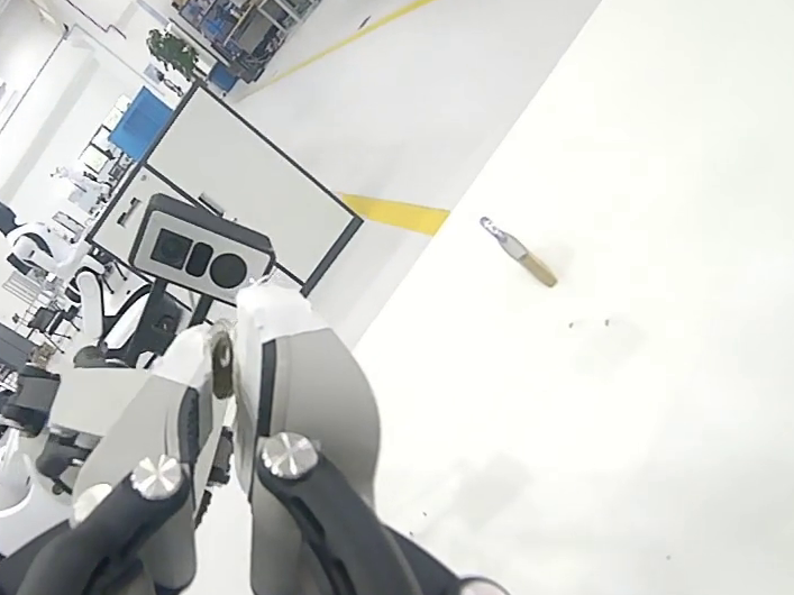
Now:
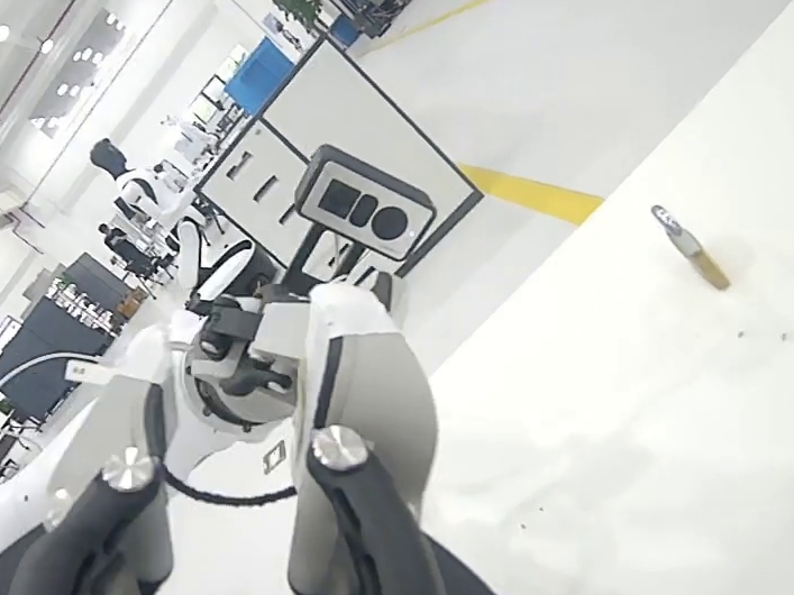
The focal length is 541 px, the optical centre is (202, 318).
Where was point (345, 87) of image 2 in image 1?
[225, 129]
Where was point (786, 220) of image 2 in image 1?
[600, 217]
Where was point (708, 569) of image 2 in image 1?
[576, 560]
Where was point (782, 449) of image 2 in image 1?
[624, 432]
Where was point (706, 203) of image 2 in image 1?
[531, 210]
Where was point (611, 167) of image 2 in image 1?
[465, 185]
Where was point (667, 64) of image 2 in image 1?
[501, 89]
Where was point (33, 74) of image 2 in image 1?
out of view
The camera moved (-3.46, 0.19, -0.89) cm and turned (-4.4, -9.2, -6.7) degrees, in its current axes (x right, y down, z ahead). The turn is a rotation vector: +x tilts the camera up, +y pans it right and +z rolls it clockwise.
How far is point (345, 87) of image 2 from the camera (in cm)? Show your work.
Same point in image 1: (225, 129)
Lens distortion: small
Without the rotation = (225, 129) rotated by (4.4, 9.2, 6.7) degrees = (341, 85)
Parallax in x = 341 − 345 = -4 px, too small to triangulate
Estimated depth ≈ 183.4 cm
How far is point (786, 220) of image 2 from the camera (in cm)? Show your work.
Same point in image 1: (600, 217)
Lens distortion: too large to triangulate
Estimated depth ≈ 31.7 cm
